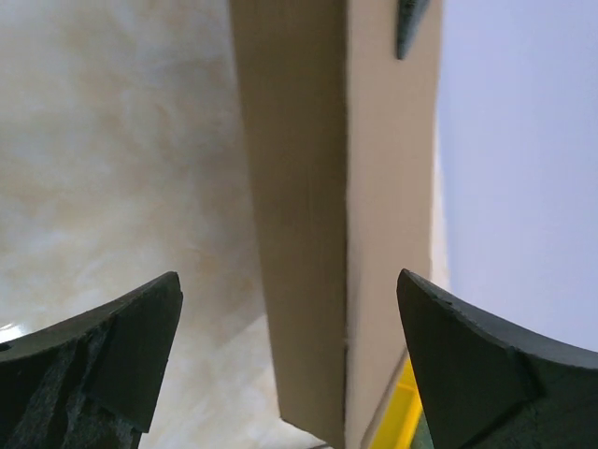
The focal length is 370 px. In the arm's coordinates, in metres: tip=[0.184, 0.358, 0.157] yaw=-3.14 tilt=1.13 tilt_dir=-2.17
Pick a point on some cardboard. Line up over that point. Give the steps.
Cardboard: pixel (312, 56)
Where the gripper would land: (124, 252)
Error right in the picture ≈ -0.008 m, ignoring height (the point only appears right of the landing spot because of the viewpoint)
Error up in the picture ≈ 0.081 m
Picture right, in the arm's axes = (cos(yaw), sin(yaw)) = (cos(-3.14), sin(-3.14)) = (-1.000, -0.002)
Picture up, in the arm's axes = (-sin(yaw), cos(yaw)) = (0.002, -1.000)
Move = error right × picture right + error up × picture up = -0.008 × (-1.000, -0.002) + 0.081 × (0.002, -1.000) = (0.008, -0.081) m
Goal = tip + move = (0.184, 0.358) + (0.008, -0.081) = (0.192, 0.277) m
Length of the move = √(0.008² + (-0.081)²) = 0.081 m
Lined up already (within 0.02 m)? 0.081 ≥ 0.02, so no
